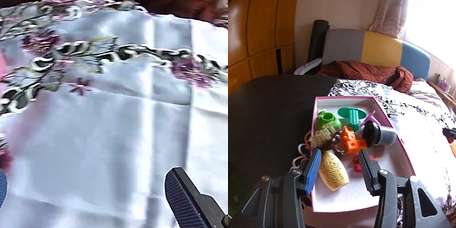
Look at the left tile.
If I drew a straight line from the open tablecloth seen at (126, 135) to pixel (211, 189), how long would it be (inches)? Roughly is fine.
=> About 4 in, straight-line.
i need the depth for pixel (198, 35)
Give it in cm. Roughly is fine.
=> Around 37 cm.
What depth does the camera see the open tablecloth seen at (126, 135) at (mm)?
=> Its depth is about 253 mm.
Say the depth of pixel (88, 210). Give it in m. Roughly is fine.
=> Estimated at 0.20 m.
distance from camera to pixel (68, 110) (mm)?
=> It's about 270 mm away.
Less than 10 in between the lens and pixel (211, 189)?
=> yes
